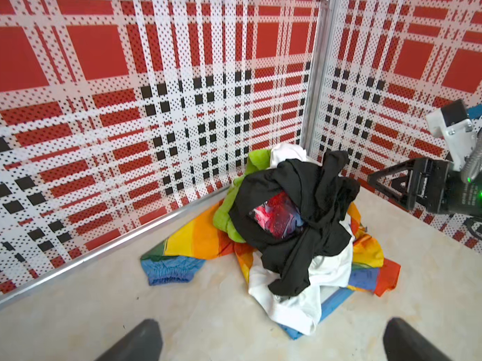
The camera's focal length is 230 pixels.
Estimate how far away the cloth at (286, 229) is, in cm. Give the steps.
True span ≈ 21.2 cm
Edge pixels: (249, 244), (349, 204)
Span in pixels = √((349 - 249)² + (244 - 204)²) = 108 px
Distance from the camera = focal length · true span / span in pixels = 230 · 21.2 / 108 = 45.1 cm
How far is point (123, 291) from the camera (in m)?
0.44
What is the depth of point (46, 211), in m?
0.43
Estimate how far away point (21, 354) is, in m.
0.36
